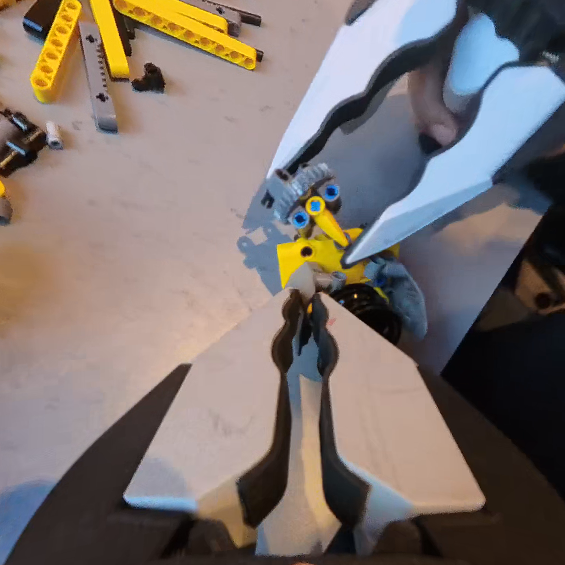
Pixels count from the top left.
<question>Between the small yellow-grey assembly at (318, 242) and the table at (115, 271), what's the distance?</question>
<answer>87 millimeters</answer>
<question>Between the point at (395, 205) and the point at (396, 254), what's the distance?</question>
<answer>41 millimeters</answer>
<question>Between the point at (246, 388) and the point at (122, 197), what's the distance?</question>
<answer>127 millimeters</answer>
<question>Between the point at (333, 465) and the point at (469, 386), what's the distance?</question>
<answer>190 millimeters</answer>
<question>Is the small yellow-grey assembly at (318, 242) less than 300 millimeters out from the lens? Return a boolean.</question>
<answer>True</answer>
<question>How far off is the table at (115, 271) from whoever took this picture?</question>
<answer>164 millimeters</answer>
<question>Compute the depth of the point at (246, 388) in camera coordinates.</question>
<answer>86 millimeters</answer>
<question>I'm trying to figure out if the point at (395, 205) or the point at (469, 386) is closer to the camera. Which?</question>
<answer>The point at (395, 205)</answer>
